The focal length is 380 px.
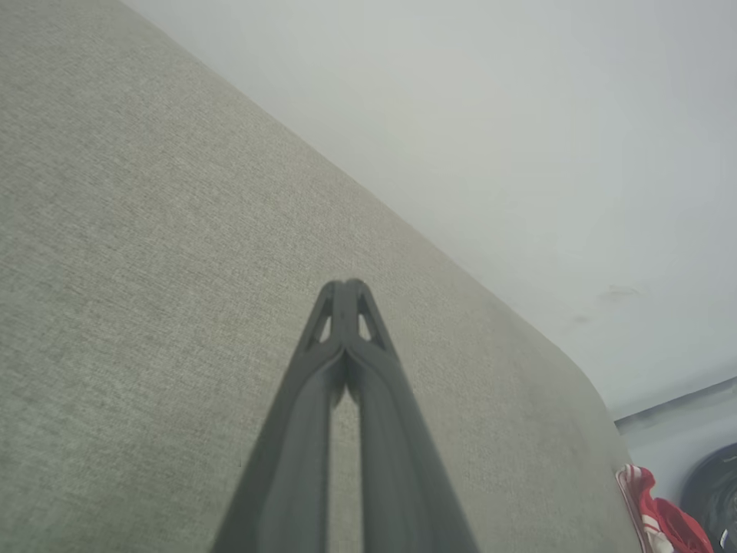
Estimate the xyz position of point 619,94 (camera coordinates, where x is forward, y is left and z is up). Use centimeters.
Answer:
(57.0, -39.2, 28.5)

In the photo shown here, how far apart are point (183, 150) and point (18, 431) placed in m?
0.205

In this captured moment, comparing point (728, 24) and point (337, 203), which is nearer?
point (337, 203)

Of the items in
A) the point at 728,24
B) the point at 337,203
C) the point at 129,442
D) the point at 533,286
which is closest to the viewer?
the point at 129,442

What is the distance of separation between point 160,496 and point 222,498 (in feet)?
0.089

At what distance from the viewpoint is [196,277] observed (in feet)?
0.705

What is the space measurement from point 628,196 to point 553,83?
275 mm

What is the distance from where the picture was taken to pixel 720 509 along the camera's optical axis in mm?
1001

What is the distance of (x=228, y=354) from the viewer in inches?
7.99

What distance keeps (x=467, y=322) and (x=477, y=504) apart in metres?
0.192

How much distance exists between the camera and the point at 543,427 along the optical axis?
40.8 centimetres

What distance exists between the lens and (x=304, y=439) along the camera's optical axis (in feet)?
0.205

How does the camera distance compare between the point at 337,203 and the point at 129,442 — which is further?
the point at 337,203

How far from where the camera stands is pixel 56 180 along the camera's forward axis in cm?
18.8

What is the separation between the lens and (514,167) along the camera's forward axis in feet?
2.143

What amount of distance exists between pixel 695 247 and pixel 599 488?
0.610 m

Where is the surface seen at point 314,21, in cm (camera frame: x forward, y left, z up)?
(51.1, 7.6, 36.1)

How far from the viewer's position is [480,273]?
812 mm

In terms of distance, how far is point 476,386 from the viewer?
14.05 inches

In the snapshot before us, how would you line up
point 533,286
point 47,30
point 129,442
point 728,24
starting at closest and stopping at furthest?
1. point 129,442
2. point 47,30
3. point 728,24
4. point 533,286

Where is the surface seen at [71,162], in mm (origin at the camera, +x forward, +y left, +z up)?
(200, 165, 63)

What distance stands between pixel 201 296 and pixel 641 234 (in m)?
0.833

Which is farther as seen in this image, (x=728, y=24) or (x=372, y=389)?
(x=728, y=24)
